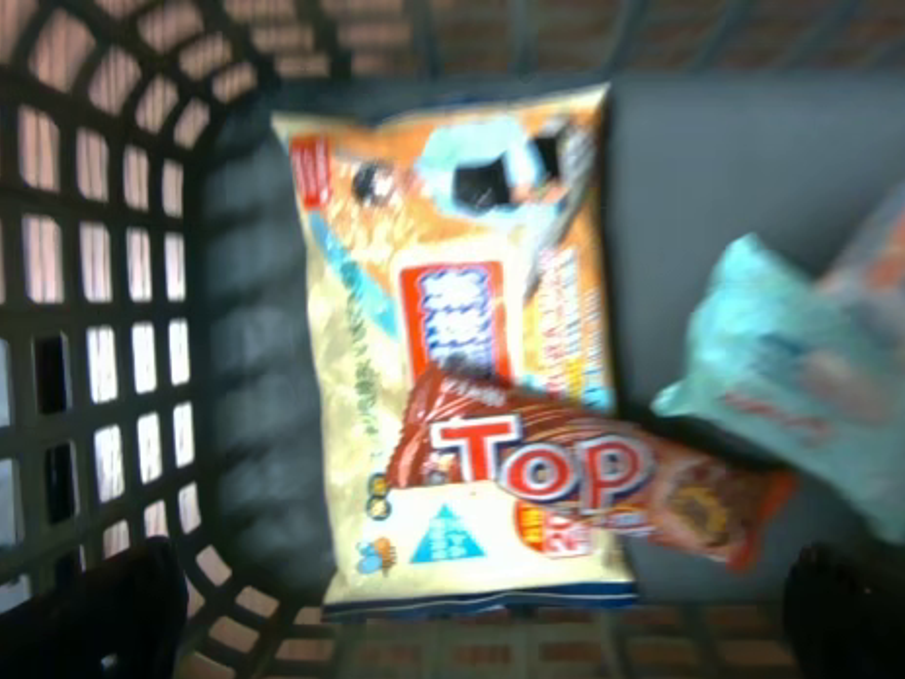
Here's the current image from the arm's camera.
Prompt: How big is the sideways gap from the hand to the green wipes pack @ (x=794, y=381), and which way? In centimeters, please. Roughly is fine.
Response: Right: 13 centimeters

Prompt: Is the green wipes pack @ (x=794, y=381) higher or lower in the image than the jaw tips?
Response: Higher

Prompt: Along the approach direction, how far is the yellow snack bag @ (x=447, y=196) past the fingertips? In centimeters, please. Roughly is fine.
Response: Roughly 18 centimeters

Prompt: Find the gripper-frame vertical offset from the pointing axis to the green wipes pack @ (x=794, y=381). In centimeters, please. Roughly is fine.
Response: Down: 5 centimeters

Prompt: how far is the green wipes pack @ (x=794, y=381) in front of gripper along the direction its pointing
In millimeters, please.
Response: Roughly 156 millimeters

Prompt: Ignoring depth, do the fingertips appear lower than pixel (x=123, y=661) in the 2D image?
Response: No

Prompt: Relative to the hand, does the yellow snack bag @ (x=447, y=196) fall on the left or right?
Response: Left

